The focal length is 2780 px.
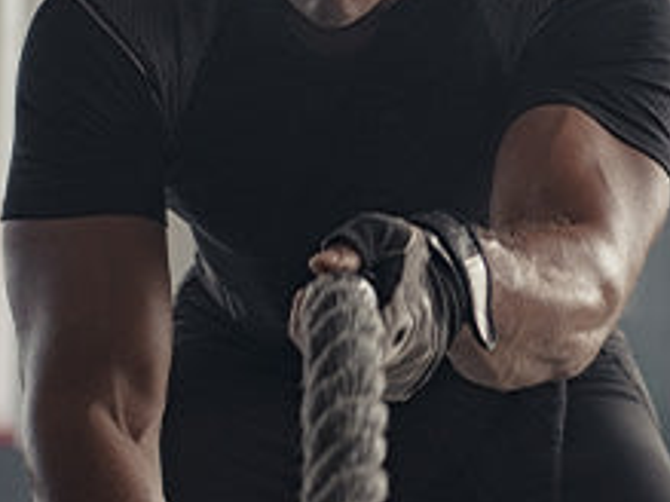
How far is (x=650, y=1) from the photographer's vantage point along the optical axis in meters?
2.18

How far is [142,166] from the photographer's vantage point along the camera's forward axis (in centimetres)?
216

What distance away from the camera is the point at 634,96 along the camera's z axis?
2.11 metres

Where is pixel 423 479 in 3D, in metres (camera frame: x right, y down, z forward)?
(0.07, 0.18, 2.18)

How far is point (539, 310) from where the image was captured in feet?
5.89

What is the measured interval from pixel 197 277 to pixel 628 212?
518mm

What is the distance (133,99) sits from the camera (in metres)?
2.17

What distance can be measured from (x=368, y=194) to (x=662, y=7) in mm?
277

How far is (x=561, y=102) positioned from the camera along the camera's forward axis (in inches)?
81.4

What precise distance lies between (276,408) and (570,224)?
1.27 ft

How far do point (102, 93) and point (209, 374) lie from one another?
0.26 m

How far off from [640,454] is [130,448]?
42 cm

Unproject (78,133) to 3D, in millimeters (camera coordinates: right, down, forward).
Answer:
(-196, -90, 2145)

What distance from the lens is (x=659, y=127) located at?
7.00 feet

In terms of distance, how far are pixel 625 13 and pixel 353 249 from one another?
876 mm

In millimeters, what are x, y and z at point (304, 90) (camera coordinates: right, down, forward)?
(-24, -126, 2189)

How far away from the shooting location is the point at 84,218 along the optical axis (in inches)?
83.8

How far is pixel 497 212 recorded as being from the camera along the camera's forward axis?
6.48 ft
